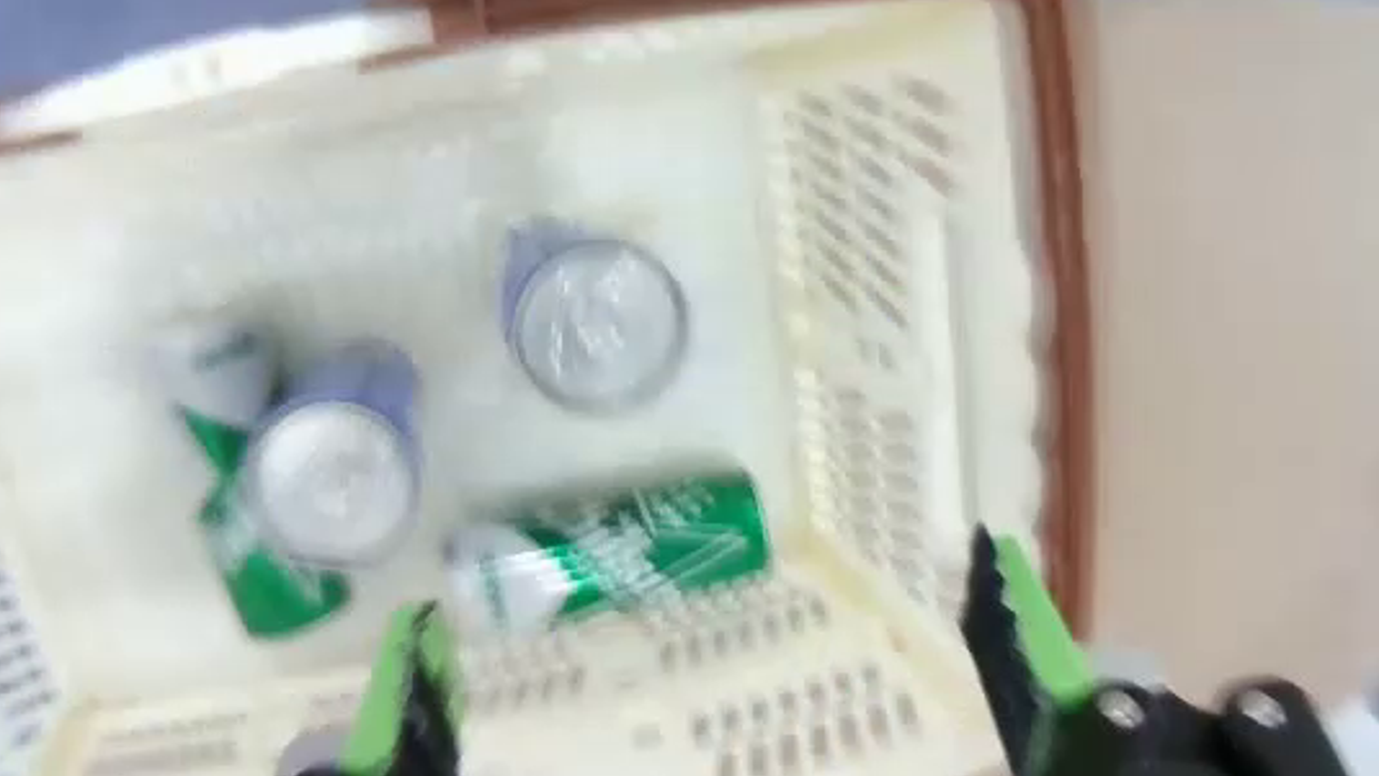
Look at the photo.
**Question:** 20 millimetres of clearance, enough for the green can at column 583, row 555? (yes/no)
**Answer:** No

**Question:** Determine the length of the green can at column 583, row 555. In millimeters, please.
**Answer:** 133 millimetres

